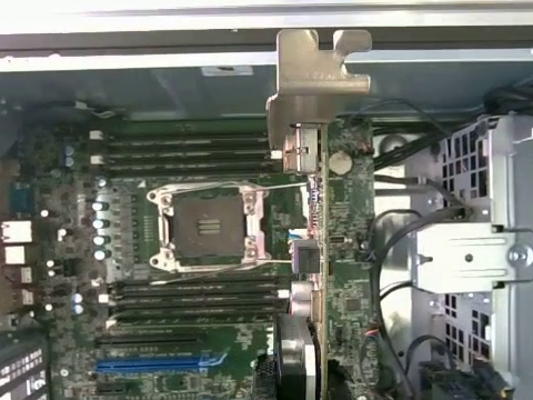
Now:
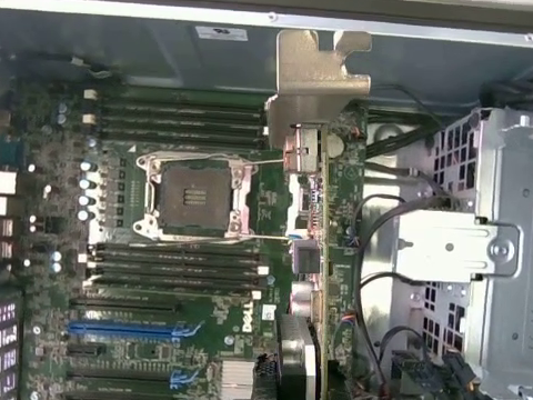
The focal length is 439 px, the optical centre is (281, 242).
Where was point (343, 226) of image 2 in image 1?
[358, 240]
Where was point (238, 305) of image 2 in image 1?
[261, 329]
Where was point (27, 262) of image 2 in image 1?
[48, 307]
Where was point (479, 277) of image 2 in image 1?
[500, 284]
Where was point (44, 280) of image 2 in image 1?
[67, 322]
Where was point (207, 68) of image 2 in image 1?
[211, 100]
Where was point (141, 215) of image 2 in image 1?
[157, 249]
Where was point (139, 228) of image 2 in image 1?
[156, 262]
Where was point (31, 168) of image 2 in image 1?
[44, 213]
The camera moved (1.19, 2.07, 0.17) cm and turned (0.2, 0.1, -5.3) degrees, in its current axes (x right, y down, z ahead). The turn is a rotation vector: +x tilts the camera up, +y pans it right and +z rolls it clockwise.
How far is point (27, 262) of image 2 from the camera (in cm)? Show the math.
Match in image 1: (48, 307)
Lens distortion: small
With the camera's turn undone = (48, 307) rotated by (-0.2, -0.1, 5.3) degrees = (42, 287)
Disparity in y = 287 − 262 = 25 px
Pixels from centre = 287 − 242 = 45 px
Depth = (focal length × move down − pixels from centre × move ahead) ÷ disparity = (439 × 2.07 − 45 × 0.17) ÷ 25 = (908.73 − 7.65) ÷ 25 = 901.08 ÷ 25 = 36.0 cm
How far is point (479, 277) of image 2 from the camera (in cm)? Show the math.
Match in image 1: (500, 284)
Lens distortion: small
With the camera's turn undone = (500, 284) rotated by (-0.2, -0.1, 5.3) degrees = (494, 306)
Disparity in y = 306 − 277 = 29 px
Pixels from centre = 306 − 242 = 64 px
Depth = (focal length × move down − pixels from centre × move ahead) ÷ disparity = (439 × 2.07 − 64 × 0.17) ÷ 29 = (908.73 − 10.88) ÷ 29 = 897.85 ÷ 29 = 31.0 cm
